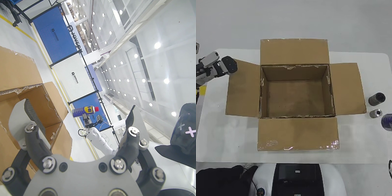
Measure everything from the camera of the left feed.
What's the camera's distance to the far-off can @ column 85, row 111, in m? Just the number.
0.649
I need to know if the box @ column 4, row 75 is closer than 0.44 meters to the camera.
yes
